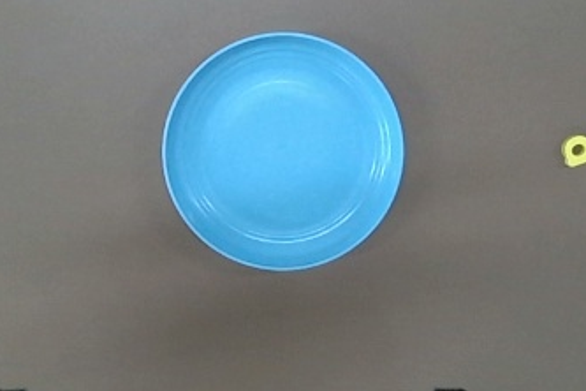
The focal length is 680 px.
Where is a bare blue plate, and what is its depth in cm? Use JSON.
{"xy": [284, 152], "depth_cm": 57.5}
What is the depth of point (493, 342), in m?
0.61
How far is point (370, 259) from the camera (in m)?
0.60
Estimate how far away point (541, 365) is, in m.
0.61
